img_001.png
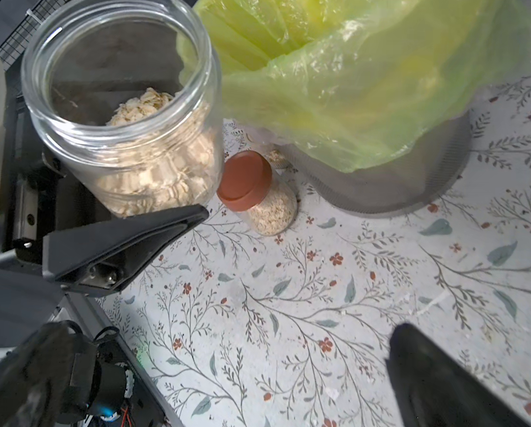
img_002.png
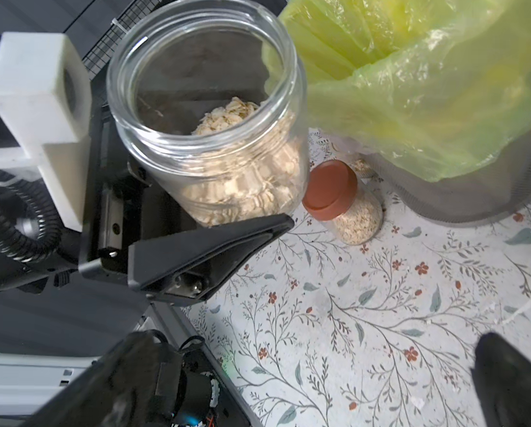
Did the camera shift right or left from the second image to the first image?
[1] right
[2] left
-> 1
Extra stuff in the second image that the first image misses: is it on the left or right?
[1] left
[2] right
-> 1
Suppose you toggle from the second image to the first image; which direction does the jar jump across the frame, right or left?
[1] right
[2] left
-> 2
